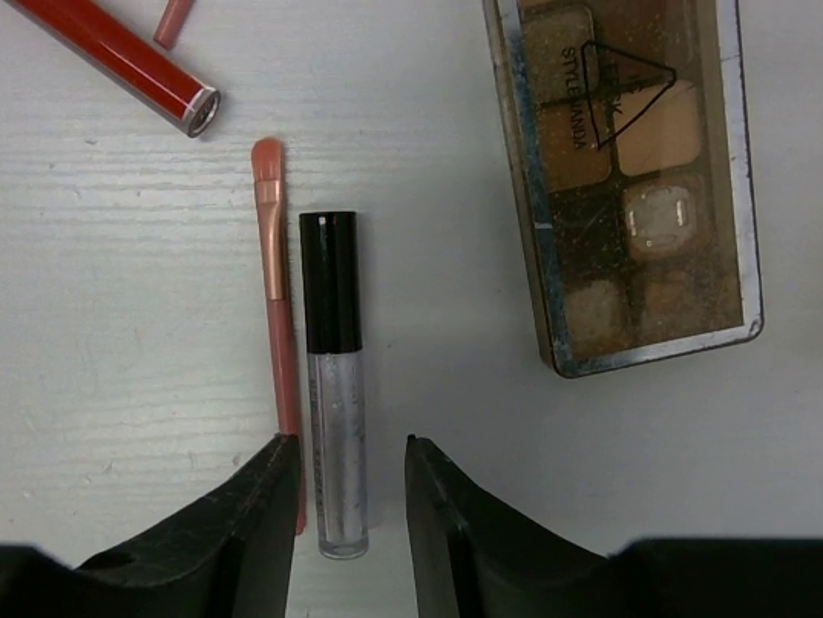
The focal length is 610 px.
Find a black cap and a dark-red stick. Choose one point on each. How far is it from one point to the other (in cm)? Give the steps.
Black cap: at (331, 284), depth ≈ 14.6 cm
Dark-red stick: at (118, 52), depth ≈ 13.6 cm
Gap in the image plane ≈ 7.1 cm
Depth gap = 14.6 - 13.6 = 1.0 cm
Straight-line distance = sqrt(gap in the image plane^2 + depth gap^2) = sqrt(7.1^2 + 1.0^2) = 7.2 cm
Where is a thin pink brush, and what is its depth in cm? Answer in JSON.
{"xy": [275, 307], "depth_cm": 15.4}
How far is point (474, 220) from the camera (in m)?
0.15
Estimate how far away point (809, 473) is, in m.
0.16
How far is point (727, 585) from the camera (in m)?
0.04
